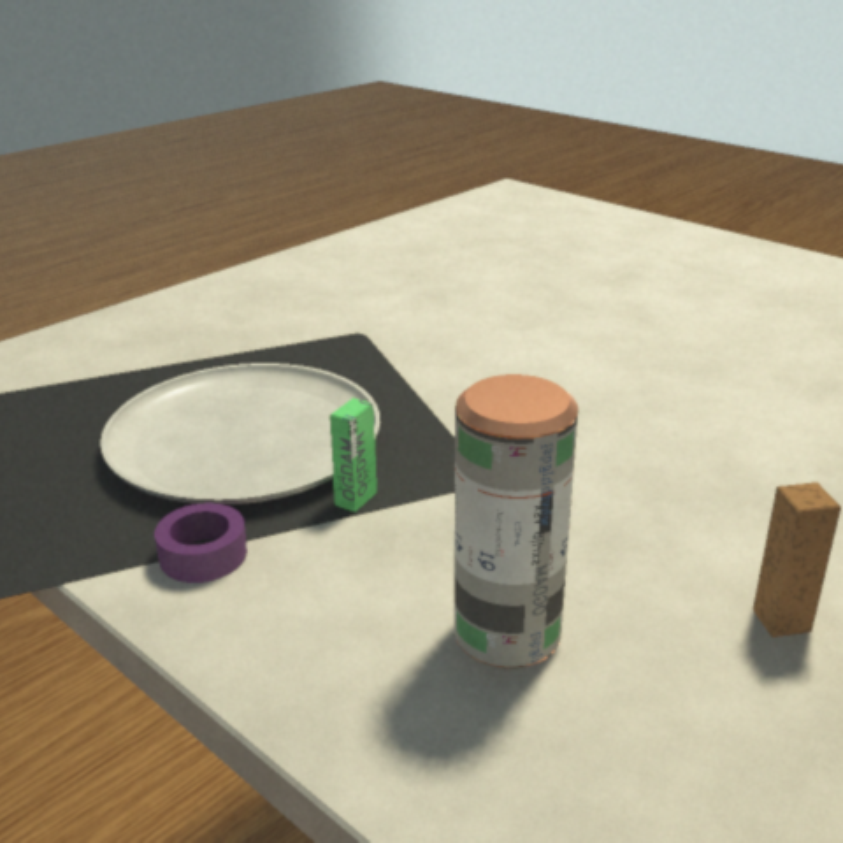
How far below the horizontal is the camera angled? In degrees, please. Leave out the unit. 29
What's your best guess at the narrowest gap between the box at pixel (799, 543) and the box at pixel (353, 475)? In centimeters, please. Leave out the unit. 22.6
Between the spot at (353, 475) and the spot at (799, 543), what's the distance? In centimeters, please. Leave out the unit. 24.5
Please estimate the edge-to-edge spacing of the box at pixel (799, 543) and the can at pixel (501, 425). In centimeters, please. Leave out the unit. 10.2
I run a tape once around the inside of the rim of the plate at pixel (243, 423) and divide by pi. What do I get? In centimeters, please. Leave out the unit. 17.4
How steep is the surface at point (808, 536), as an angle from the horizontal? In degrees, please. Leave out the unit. 90
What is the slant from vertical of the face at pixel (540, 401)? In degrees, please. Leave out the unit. 90
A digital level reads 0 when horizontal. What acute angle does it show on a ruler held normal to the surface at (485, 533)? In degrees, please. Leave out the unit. 0
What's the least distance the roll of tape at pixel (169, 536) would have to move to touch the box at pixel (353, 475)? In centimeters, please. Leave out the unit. 6.0
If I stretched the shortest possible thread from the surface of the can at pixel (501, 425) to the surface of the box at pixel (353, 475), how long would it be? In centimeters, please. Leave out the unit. 10.9
